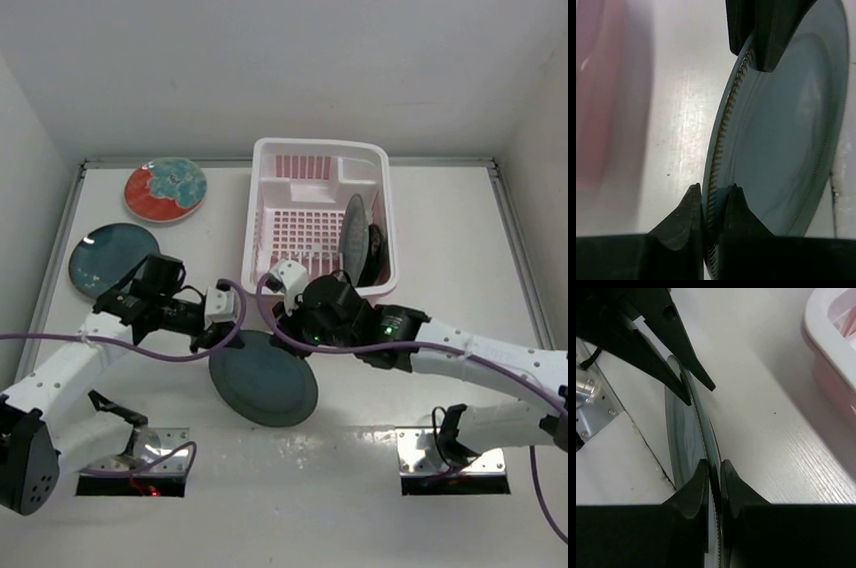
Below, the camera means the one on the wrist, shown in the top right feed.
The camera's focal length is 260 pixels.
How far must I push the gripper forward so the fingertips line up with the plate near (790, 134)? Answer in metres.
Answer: 0.057 m
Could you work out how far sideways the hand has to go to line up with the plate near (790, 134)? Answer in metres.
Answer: 0.050 m right
